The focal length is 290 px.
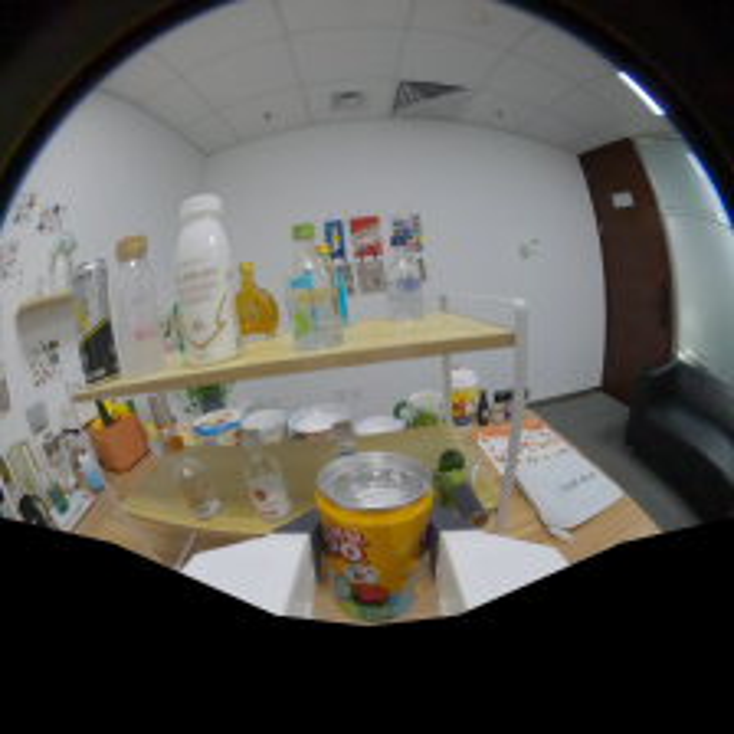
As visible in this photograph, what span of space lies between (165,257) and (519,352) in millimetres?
1869

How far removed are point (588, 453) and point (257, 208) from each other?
2.943m

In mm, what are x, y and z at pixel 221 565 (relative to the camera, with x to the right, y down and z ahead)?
(-44, 59, 62)

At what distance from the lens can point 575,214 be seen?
181.0 centimetres

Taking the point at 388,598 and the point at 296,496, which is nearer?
the point at 388,598

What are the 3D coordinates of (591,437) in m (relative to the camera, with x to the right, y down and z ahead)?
(1.700, 0.520, 1.620)

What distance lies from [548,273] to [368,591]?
2.576 m

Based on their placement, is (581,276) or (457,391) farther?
(581,276)

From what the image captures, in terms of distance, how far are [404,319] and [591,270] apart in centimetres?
280.1

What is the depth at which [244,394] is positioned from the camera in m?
2.107

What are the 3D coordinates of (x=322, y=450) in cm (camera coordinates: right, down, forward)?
(-6.3, 11.5, 39.0)

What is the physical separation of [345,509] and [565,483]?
1.652 feet

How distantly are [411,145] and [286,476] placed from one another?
2326mm

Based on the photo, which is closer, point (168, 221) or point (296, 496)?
point (296, 496)

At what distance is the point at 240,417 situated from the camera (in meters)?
0.664

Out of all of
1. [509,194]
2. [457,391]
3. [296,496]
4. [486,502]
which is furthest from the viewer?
[509,194]

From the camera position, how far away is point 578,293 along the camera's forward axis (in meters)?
2.011

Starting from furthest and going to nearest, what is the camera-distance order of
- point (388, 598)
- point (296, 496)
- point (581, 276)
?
1. point (581, 276)
2. point (296, 496)
3. point (388, 598)

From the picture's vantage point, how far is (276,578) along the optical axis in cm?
6.2

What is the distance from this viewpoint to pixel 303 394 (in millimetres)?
2133

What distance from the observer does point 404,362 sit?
2101mm

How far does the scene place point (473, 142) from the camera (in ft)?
5.425

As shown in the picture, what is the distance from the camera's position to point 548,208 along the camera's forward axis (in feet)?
5.923
